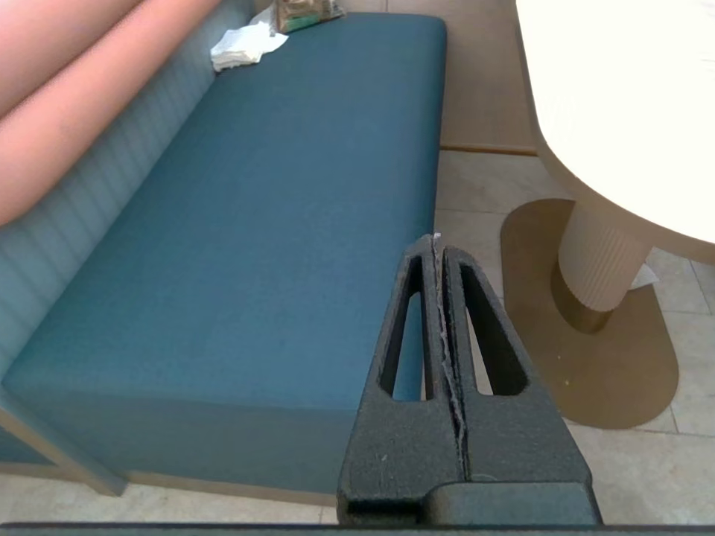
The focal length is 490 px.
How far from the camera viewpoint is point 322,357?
1.769ft

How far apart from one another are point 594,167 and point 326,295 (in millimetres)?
344

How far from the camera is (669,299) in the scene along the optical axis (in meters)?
1.169

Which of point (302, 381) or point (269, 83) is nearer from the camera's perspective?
point (302, 381)

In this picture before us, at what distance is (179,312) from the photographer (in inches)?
23.39

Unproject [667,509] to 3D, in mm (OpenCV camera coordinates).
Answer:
(574, 448, 853)

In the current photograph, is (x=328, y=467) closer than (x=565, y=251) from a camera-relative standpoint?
Yes

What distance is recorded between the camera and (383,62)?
102.7cm

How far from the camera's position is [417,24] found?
1.168m

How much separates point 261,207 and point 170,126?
0.294 metres

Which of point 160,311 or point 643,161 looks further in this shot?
point 160,311

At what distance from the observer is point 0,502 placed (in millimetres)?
889

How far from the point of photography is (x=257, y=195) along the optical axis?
2.434 feet

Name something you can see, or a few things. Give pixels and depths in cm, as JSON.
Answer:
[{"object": "bench", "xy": [271, 224], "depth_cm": 69.5}]

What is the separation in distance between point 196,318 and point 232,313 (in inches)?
1.60

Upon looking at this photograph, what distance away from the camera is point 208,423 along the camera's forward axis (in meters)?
0.565

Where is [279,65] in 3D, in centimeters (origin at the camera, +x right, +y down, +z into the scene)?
(-16.4, -42.7, 104.2)

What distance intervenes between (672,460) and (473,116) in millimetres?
1068
